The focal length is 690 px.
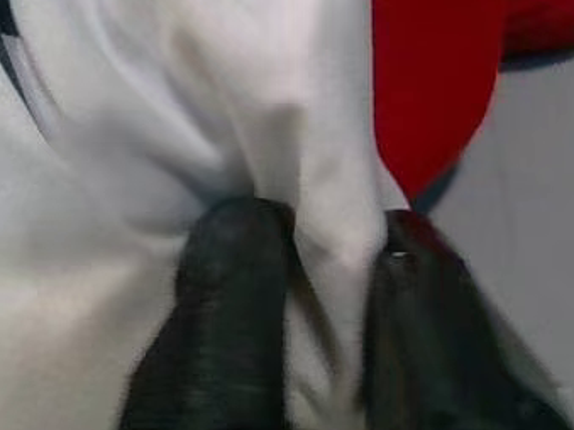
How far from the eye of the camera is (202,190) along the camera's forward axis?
3.64 inches

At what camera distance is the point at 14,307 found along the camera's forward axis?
3.38 inches

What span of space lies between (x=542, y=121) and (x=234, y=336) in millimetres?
96

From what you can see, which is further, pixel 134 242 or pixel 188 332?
pixel 134 242

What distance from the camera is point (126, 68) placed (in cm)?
8.9

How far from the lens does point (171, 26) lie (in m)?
0.087

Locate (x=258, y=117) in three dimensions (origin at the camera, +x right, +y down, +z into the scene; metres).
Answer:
(-0.004, -0.012, 0.084)

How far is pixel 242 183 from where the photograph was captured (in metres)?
0.091

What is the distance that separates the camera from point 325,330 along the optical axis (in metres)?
0.089

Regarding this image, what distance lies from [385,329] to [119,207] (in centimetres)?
3.8

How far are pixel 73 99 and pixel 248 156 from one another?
0.024 m

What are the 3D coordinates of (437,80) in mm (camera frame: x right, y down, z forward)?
(23, -21, 108)

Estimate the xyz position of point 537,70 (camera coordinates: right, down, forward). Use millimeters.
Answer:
(52, -30, 144)

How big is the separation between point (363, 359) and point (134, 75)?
0.047 m

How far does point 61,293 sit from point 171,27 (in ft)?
0.120

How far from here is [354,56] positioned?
8.6cm

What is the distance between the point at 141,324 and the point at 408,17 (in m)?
0.058

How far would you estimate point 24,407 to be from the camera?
0.085m

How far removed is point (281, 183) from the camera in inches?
3.44
